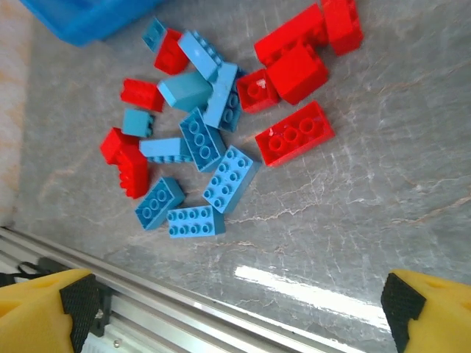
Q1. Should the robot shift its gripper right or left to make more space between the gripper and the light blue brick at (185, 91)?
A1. right

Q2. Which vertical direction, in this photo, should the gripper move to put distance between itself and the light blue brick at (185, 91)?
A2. down

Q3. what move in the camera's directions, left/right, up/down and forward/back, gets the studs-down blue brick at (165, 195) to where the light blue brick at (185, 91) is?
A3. right by 2.8 centimeters, then up by 11.1 centimeters, then back by 2.7 centimeters

